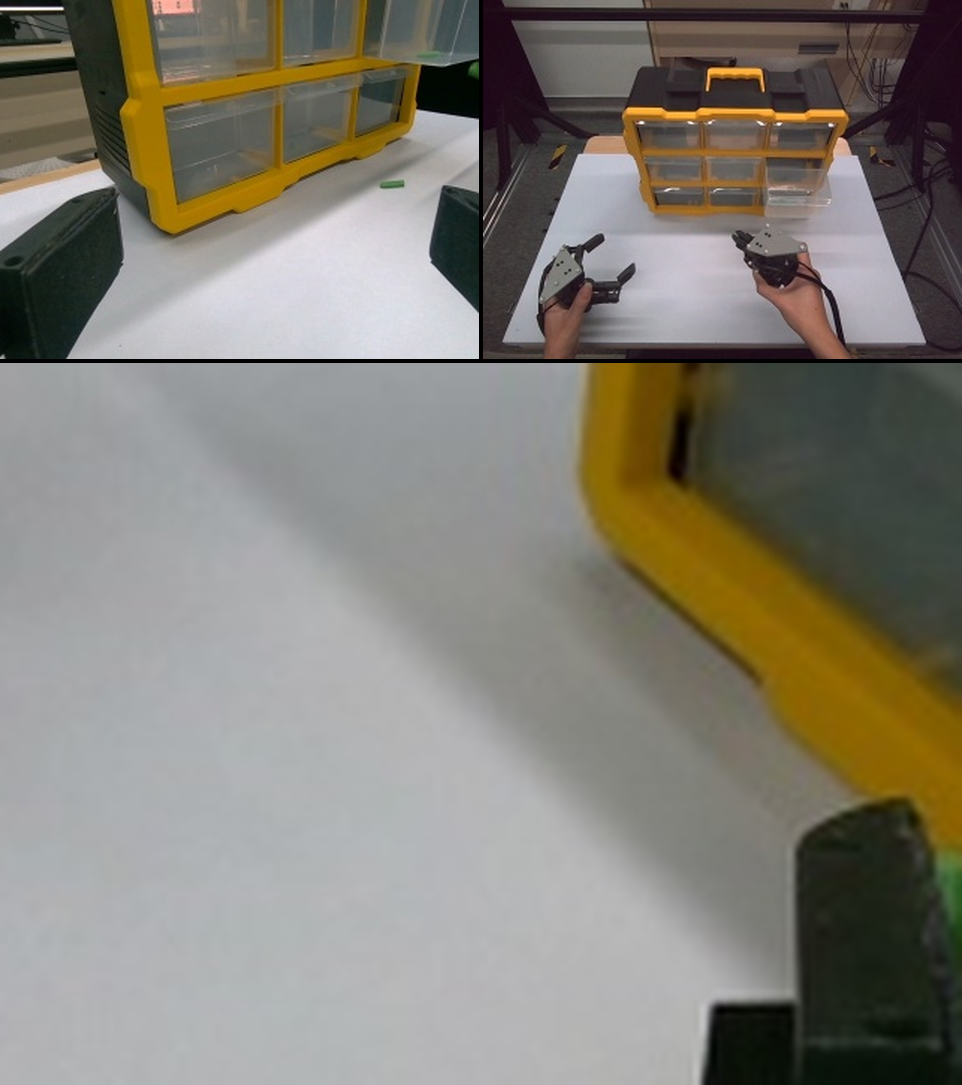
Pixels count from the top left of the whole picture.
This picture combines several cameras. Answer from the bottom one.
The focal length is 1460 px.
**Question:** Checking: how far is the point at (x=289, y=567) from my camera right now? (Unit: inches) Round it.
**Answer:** About 14 in.

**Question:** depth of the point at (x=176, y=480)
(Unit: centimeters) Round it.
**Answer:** 37 cm, roughly.

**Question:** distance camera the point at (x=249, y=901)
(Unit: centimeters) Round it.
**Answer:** Estimated at 27 cm.

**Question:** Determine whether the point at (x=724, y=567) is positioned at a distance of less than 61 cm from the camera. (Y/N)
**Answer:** Y.

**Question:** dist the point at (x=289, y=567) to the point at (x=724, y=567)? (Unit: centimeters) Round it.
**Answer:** About 10 cm, straight-line.

